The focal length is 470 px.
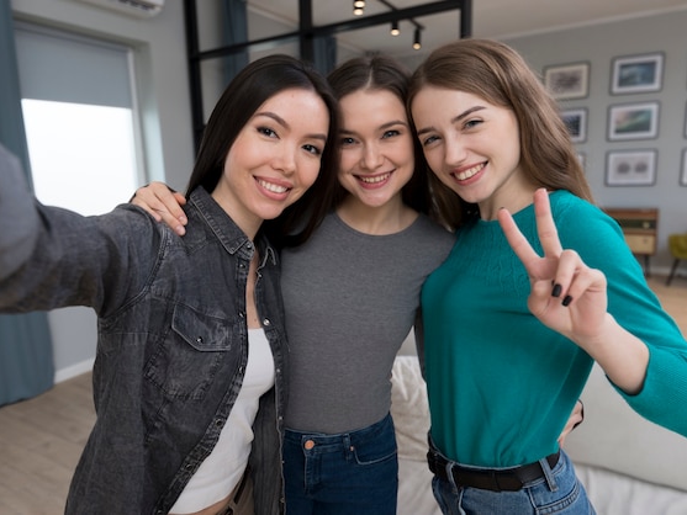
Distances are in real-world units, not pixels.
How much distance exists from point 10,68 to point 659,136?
22.4 ft

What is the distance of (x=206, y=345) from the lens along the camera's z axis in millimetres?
834

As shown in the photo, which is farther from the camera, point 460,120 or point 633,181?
point 633,181

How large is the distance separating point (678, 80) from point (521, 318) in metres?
6.64

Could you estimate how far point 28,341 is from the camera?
3.08 metres

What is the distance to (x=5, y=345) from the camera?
9.70ft

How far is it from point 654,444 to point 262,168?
1.61 meters

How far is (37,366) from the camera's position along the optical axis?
3.15 metres

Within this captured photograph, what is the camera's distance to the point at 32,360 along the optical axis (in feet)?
10.2

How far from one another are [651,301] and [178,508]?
0.92 meters

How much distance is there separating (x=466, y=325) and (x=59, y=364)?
3.49 meters

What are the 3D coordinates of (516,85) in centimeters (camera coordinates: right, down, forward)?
(34, -34, 91)

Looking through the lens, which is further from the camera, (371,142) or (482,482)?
(371,142)

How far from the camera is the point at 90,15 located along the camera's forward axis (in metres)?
3.27

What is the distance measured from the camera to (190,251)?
0.86m

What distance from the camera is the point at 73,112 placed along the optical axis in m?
3.45

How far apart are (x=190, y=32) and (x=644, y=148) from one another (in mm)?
5621

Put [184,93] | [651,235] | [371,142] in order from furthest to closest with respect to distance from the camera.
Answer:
1. [651,235]
2. [184,93]
3. [371,142]

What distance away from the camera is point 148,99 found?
391cm

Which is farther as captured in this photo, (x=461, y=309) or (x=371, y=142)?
(x=371, y=142)

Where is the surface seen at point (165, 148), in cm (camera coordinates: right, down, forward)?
(-152, -94, 399)

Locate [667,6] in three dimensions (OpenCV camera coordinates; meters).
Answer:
(3.89, -3.01, 5.58)

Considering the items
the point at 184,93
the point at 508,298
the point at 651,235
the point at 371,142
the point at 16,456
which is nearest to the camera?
the point at 508,298
